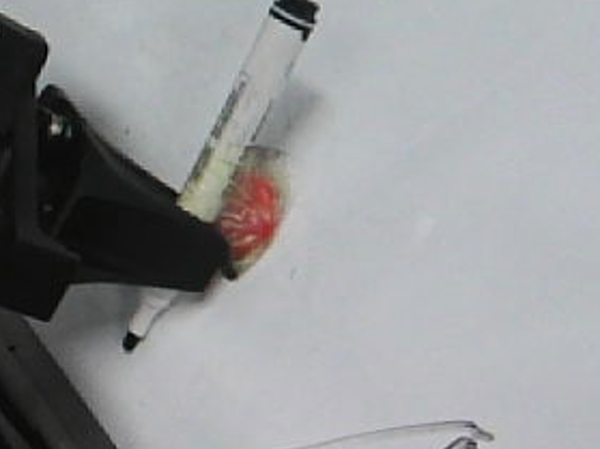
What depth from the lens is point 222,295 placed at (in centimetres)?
37.7

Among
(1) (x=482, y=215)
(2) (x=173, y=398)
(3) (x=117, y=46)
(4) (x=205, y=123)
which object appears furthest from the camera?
(3) (x=117, y=46)

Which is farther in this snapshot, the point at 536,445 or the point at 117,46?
the point at 117,46

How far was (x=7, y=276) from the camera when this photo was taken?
0.298 meters

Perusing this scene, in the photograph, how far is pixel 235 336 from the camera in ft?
1.204

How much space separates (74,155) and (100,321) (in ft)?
0.336

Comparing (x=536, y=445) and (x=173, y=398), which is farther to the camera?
(x=173, y=398)

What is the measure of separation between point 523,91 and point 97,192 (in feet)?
0.454

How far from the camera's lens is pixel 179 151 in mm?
411

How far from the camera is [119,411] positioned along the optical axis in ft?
1.244

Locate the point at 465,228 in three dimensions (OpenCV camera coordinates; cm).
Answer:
(5.2, 0.2, 33.9)

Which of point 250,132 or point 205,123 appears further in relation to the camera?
point 205,123

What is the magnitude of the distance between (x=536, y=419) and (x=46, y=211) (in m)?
0.155

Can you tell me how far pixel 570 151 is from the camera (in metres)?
0.331

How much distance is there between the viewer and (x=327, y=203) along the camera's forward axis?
1.211 ft

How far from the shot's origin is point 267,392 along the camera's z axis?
1.155 feet

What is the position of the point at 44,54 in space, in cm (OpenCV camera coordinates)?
(-7.6, -5.1, 31.3)

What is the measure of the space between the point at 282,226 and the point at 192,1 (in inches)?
4.65

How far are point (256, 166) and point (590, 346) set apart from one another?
0.139m

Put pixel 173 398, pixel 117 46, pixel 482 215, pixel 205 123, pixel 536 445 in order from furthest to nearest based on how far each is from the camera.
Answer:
pixel 117 46, pixel 205 123, pixel 173 398, pixel 482 215, pixel 536 445

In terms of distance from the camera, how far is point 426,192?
0.352m

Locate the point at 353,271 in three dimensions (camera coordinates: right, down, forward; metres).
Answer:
(0.018, 0.016, 0.354)

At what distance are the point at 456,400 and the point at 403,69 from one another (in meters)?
0.119
